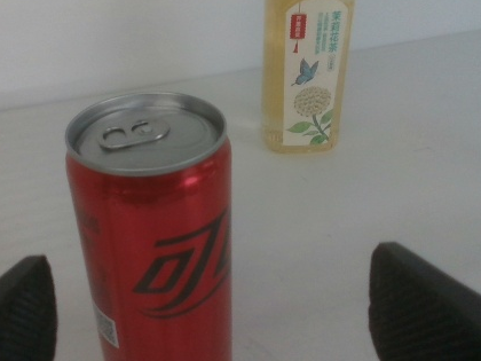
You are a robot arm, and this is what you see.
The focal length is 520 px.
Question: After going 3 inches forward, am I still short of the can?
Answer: no

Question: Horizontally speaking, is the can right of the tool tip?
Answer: no

